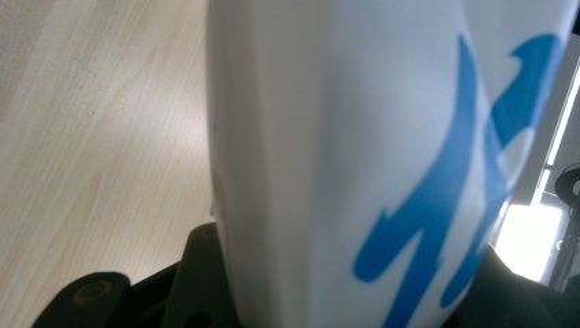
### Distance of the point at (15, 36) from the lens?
About 114 mm.

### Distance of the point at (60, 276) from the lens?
About 177 mm.

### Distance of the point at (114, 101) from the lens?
About 174 mm.

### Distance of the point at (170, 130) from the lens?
About 245 mm.

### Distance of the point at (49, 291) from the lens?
About 173 mm.

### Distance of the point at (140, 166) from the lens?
About 220 mm.

